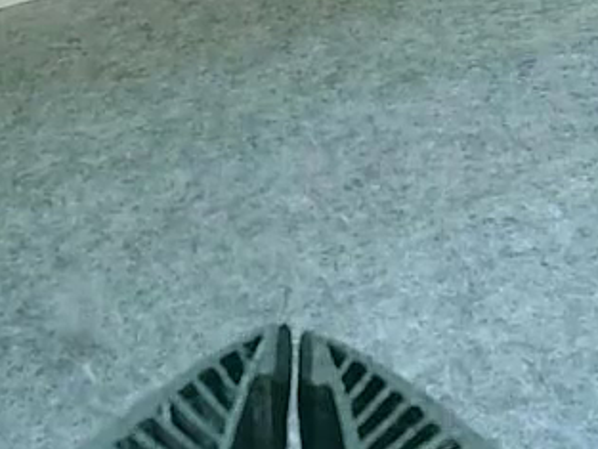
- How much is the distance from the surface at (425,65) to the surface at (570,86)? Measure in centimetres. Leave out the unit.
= 5.7
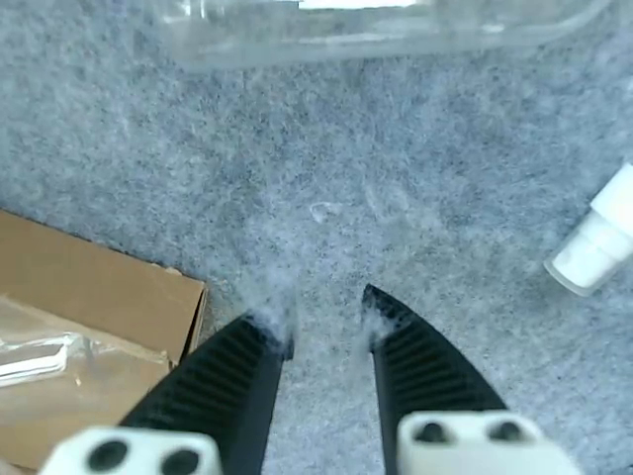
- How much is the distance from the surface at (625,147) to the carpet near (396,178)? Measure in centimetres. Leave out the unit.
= 7.0
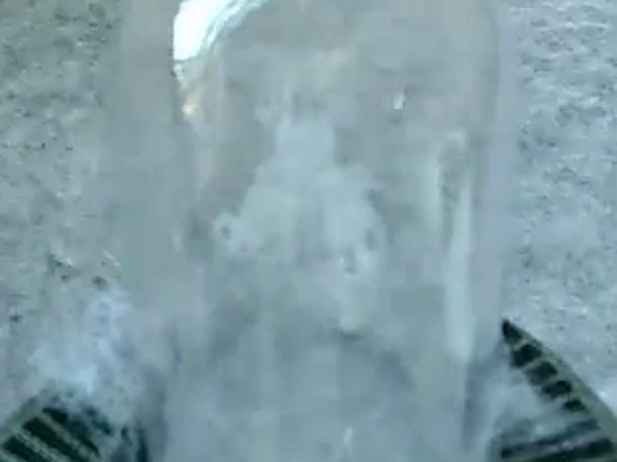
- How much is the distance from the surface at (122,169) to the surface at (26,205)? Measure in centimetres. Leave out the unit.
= 2.7
